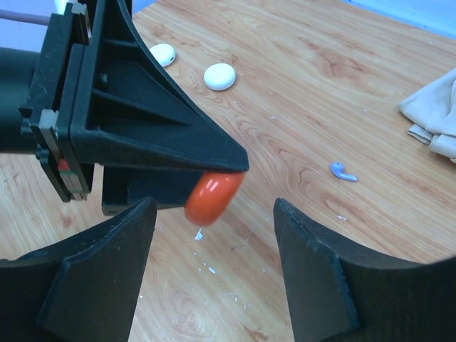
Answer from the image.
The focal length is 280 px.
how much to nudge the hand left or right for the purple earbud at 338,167 From here, 13.9 cm right.
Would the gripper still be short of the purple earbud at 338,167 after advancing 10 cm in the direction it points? Yes
